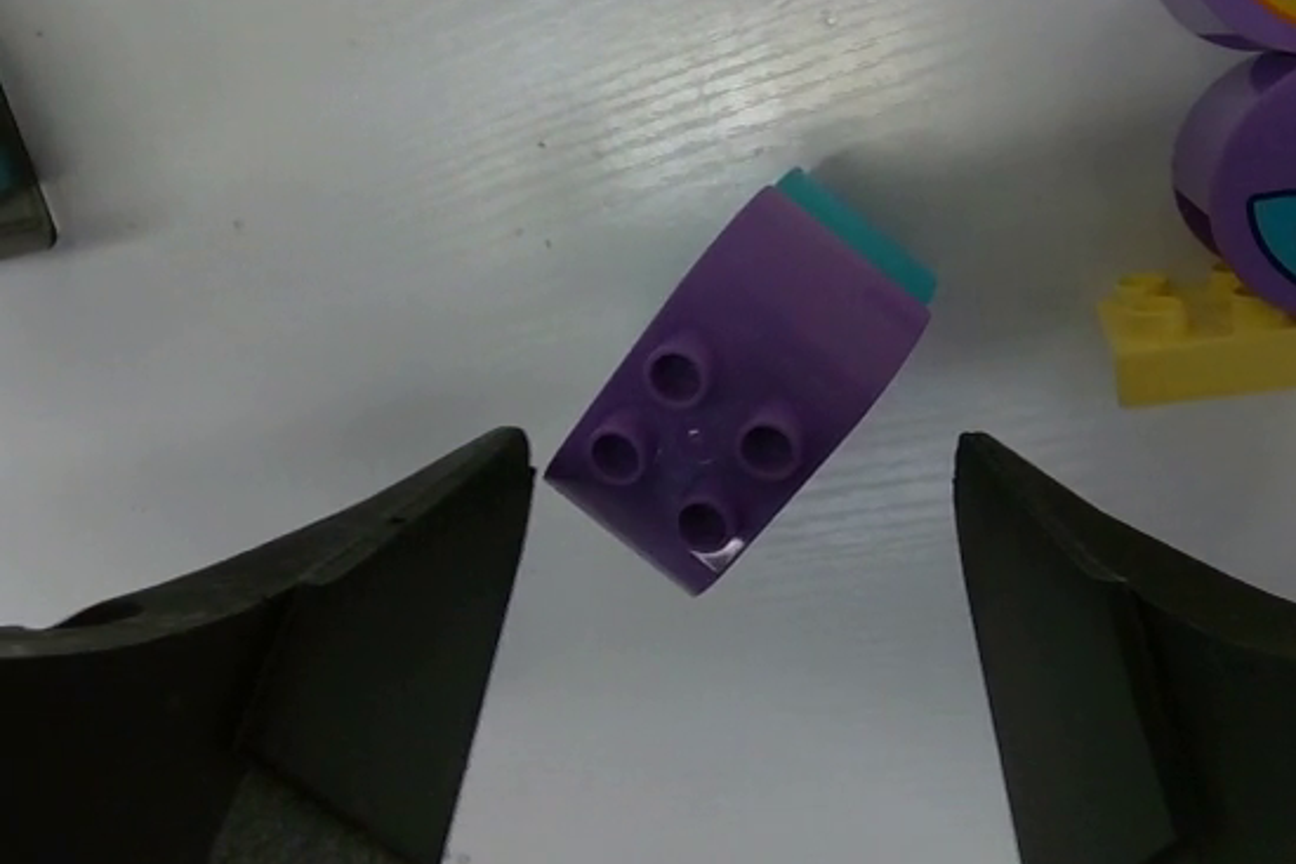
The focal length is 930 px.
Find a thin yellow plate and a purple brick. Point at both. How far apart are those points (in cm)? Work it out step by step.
Thin yellow plate: pixel (1250, 344), depth ≈ 13.8 cm
Purple brick: pixel (729, 403), depth ≈ 12.9 cm
Offset in the image plane ≈ 7.8 cm
Depth offset = 13.8 - 12.9 = 0.9 cm
Distance = sqrt(offset in the image plane^2 + depth offset^2) = sqrt(7.8^2 + 0.9^2) = 7.9 cm
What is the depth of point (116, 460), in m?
0.24
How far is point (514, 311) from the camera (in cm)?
19.8
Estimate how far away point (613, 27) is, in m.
0.17
